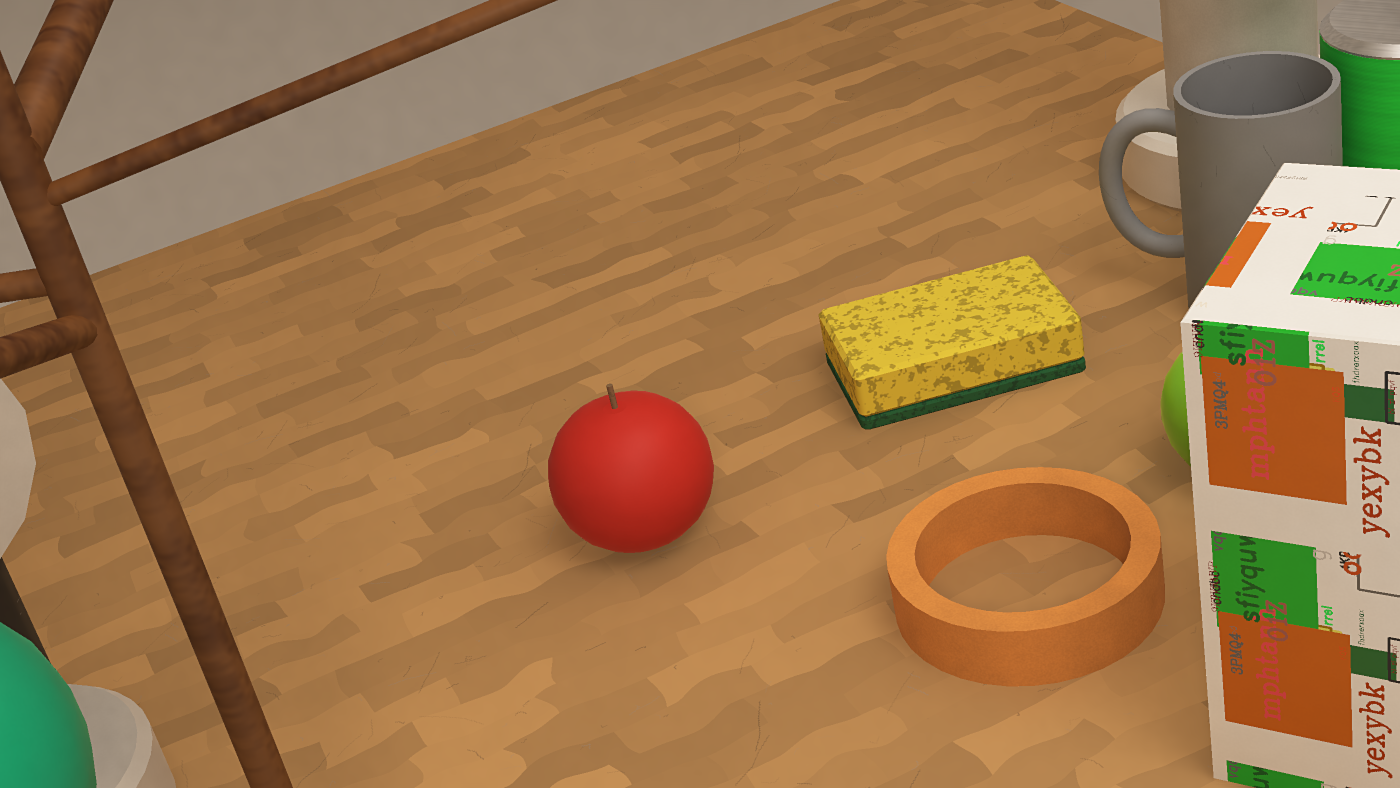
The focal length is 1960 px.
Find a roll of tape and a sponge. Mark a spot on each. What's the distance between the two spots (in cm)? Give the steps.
Roll of tape: at (1037, 634), depth ≈ 65.3 cm
Sponge: at (951, 341), depth ≈ 81.4 cm
Difference across the image ≈ 10.2 cm
Depth difference = 81.4 - 65.3 = 16.1 cm
Straight-line distance = √(difference across the image² + depth difference²) = √(10.2² + 16.1²) = 19.1 cm
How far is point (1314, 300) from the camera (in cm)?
52.2
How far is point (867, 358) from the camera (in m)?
0.82
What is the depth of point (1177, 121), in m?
0.80
